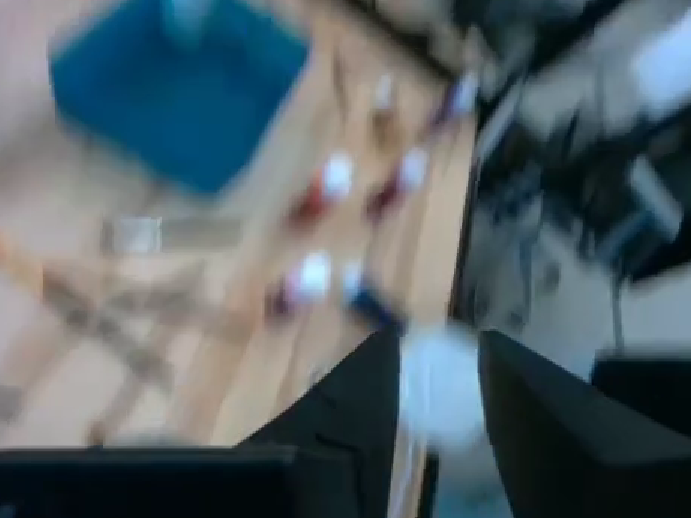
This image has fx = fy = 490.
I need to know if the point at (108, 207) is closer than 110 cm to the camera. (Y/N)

Y

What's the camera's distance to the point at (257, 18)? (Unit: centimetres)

60.4 cm

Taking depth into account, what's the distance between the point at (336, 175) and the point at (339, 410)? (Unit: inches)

17.4 in

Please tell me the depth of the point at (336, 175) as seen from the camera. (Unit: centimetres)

49.8 cm

